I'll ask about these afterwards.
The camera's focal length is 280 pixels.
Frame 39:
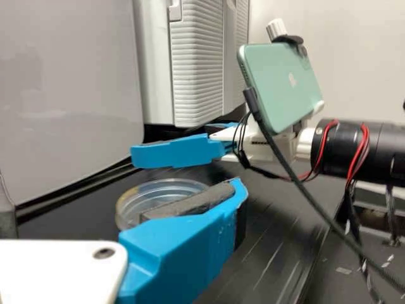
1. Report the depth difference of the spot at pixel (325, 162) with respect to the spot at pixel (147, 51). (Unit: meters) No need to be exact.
-0.24
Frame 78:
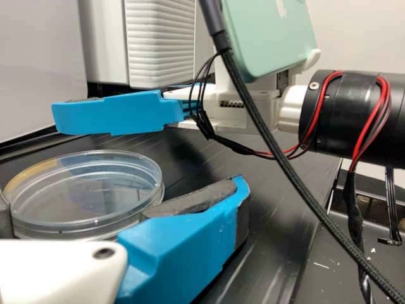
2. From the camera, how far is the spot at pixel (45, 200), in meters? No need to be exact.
0.19
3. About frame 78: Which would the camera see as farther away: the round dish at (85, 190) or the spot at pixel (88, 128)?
spot at pixel (88, 128)
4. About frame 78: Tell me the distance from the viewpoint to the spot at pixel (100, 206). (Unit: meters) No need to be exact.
0.19
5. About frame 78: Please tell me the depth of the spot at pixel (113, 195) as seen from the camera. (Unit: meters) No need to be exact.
0.20
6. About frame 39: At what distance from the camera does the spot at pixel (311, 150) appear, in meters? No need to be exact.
0.29
